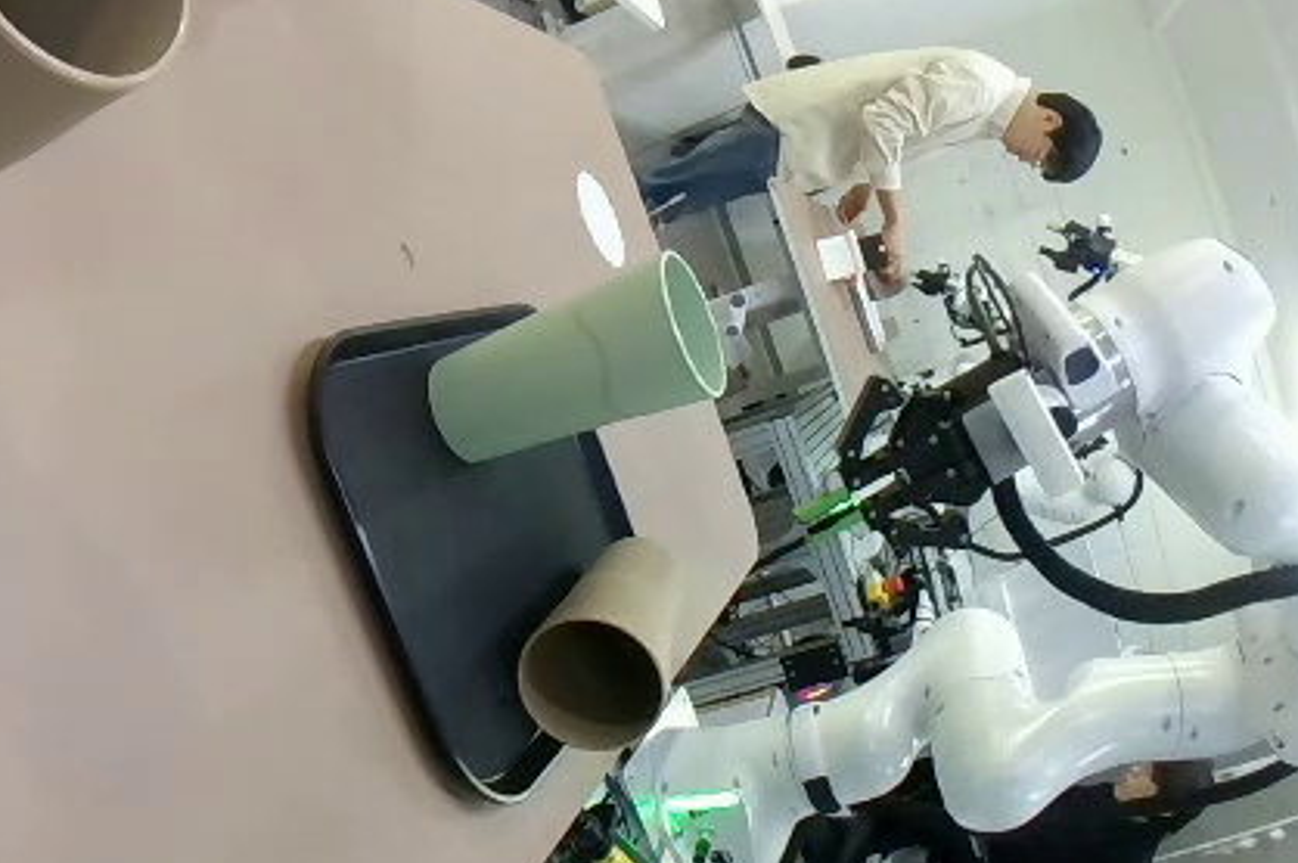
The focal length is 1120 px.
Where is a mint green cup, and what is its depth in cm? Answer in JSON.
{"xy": [628, 349], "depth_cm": 58.5}
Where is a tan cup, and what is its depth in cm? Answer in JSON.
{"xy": [594, 675], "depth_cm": 67.6}
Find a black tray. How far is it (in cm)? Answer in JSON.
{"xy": [464, 551], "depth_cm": 62.6}
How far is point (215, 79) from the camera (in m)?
0.491
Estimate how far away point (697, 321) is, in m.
0.655
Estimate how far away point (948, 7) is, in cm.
416.8
